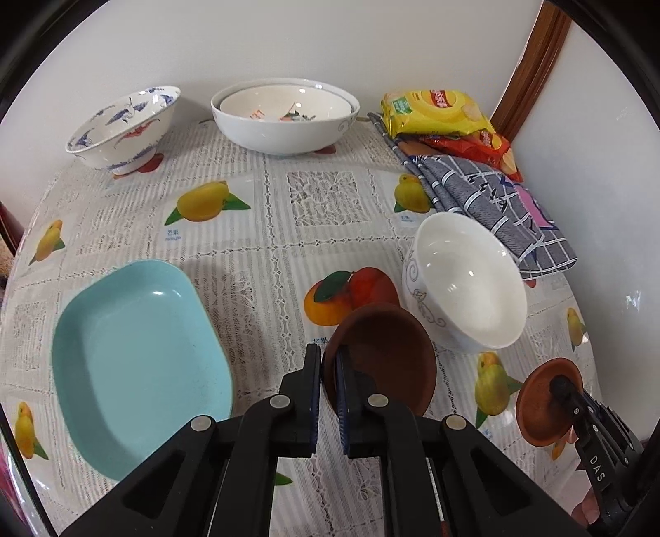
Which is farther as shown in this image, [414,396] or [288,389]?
[414,396]

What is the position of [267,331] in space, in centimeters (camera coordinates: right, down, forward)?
(-4.4, 3.3, 18.5)

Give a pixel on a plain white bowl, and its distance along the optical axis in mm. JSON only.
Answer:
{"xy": [466, 281], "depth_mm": 220}

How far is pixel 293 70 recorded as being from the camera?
0.30 meters

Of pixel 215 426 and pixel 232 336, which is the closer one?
pixel 215 426

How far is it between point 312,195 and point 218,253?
116mm

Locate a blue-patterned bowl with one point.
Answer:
(123, 128)

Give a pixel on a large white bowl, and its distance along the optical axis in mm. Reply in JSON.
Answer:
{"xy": [285, 115], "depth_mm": 324}

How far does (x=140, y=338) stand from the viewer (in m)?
0.15

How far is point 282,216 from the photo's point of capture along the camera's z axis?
240 millimetres

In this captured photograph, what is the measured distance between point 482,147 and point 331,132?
282 millimetres

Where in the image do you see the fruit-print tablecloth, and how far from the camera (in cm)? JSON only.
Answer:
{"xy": [268, 231], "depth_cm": 22.9}

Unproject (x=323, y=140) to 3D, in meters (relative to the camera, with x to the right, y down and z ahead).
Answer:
(-0.003, -0.169, 0.257)

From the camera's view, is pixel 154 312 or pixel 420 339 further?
pixel 154 312

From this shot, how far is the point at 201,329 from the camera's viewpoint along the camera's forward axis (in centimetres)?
15.1

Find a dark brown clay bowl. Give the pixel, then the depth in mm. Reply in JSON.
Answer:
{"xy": [383, 355], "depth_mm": 135}

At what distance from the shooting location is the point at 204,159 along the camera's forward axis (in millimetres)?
268

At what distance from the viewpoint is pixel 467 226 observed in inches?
8.00

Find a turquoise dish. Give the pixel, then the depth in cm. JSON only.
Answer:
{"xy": [136, 343], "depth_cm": 14.9}

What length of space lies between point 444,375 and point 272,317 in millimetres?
150

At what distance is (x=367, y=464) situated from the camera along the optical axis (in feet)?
0.49

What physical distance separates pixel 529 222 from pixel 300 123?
0.35 metres

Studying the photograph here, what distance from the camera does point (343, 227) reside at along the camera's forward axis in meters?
0.24
